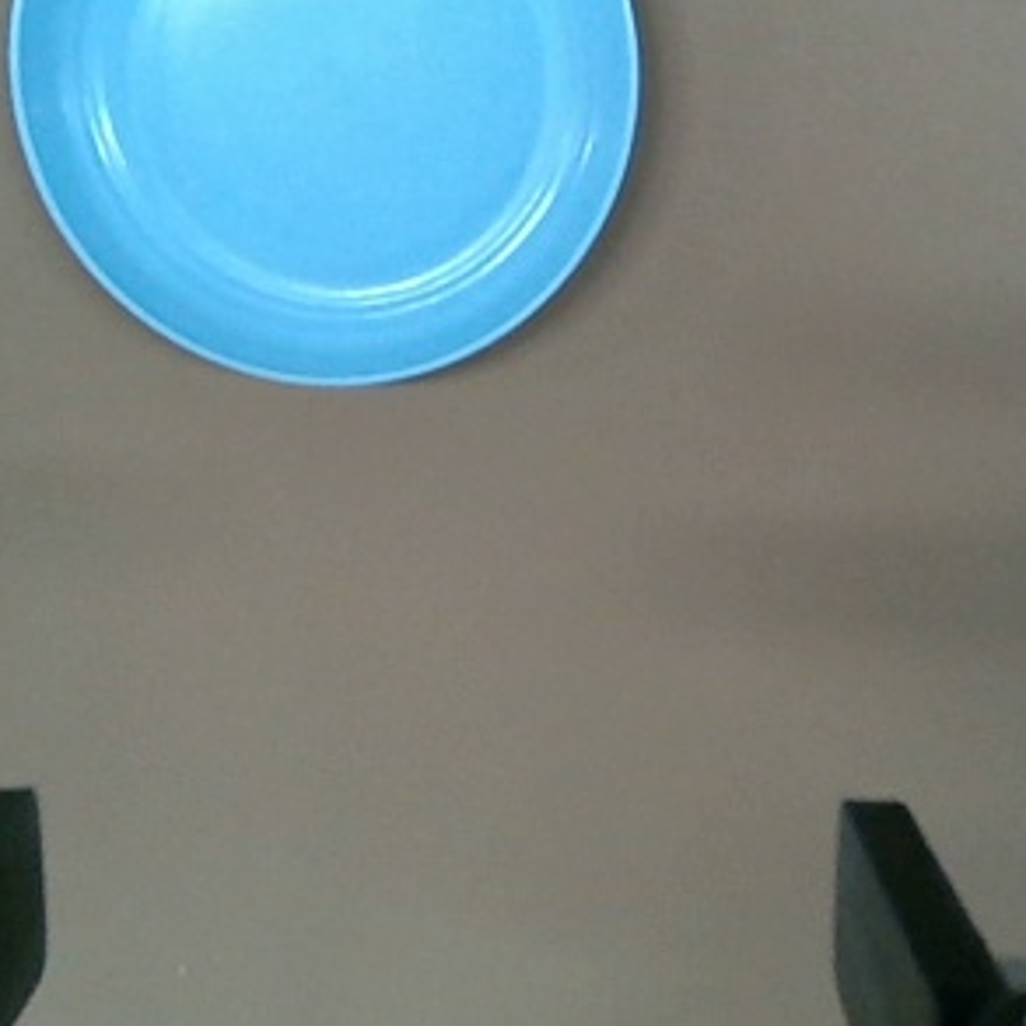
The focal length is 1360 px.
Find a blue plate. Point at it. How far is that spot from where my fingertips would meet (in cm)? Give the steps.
Where the fingertips would meet: at (451, 831), depth: about 16.4 cm
Blue plate: at (327, 64), depth: about 44.2 cm
Ahead = object depth - fingertip depth = 44.2 - 16.4 = 27.8 cm
Right of the fingertips: about -5.9 cm
Down from the fingertips: about -14.9 cm
Total distance = sqrt(ahead^2 + right^2 + down^2) = sqrt(27.8^2 + (-5.9)^2 + (-14.9)^2) = 32.1 cm
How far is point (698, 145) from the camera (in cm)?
44.9
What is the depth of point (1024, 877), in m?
0.506
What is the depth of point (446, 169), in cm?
44.8
